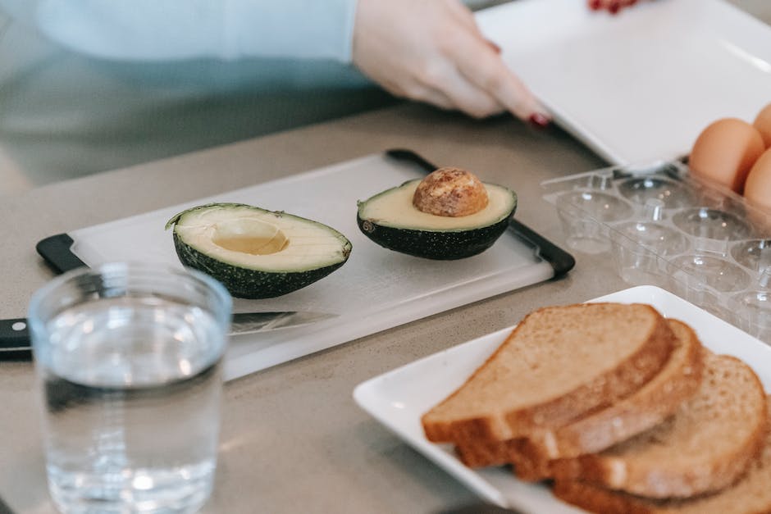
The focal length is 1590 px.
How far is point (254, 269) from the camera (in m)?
0.773
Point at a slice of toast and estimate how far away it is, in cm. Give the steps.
Position in the image: (554, 372)
Edge pixels: (426, 431), (664, 320)
Apparent span = √((664 - 426)² + (431 - 320)²) = 263 px
Real span ≈ 11.9 cm
Depth = focal length × real span / apparent span = 1590 × 11.9 / 263 = 71.9 cm
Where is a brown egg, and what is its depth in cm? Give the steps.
Position in the image: (726, 152)
Edge pixels: (696, 175), (756, 129)
Apparent span = √((756 - 696)² + (175 - 129)²) = 76 px
Real span ≈ 4.5 cm
Depth = focal length × real span / apparent span = 1590 × 4.5 / 76 = 94.1 cm
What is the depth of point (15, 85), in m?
1.079
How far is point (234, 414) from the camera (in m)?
0.759
